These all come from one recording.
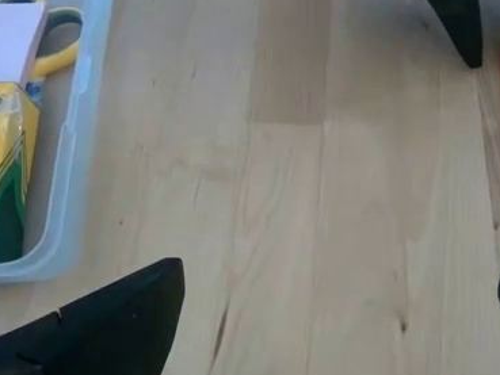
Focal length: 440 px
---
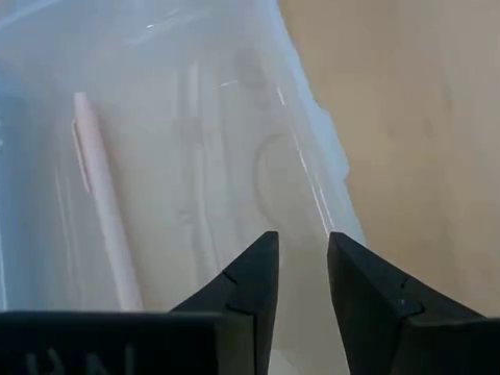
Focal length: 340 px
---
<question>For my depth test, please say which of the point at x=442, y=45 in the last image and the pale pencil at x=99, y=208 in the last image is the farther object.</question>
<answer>The pale pencil at x=99, y=208 in the last image</answer>
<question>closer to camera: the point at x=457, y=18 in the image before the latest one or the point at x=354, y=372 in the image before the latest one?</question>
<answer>The point at x=354, y=372 in the image before the latest one</answer>
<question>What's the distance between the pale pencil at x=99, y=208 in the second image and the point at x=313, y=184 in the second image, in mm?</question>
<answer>100 mm</answer>
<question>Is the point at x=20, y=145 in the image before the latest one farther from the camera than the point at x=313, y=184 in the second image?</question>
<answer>Yes</answer>
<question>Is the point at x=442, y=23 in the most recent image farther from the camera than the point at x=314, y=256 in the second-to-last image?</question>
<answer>No</answer>
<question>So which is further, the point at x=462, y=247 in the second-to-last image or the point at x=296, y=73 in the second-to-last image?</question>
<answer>The point at x=296, y=73 in the second-to-last image</answer>
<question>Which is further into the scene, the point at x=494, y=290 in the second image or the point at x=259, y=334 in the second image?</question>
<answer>The point at x=494, y=290 in the second image</answer>
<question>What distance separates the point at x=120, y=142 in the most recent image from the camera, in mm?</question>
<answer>172 mm</answer>
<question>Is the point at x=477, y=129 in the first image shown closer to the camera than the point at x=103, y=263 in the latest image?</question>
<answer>No</answer>
